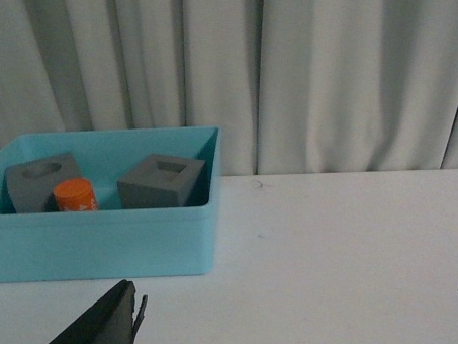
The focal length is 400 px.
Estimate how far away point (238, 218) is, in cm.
59.8
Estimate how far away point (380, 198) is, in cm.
63.8
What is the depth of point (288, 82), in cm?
61.0
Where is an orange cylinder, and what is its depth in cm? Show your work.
Pixel: (75, 194)
Edge pixels: (53, 194), (94, 194)
Apparent size = 94 - 53 = 41 px
Actual size ≈ 4.8 cm
Distance from the camera = focal length × actual size / apparent size = 400 × 4.8 / 41 = 46.8 cm
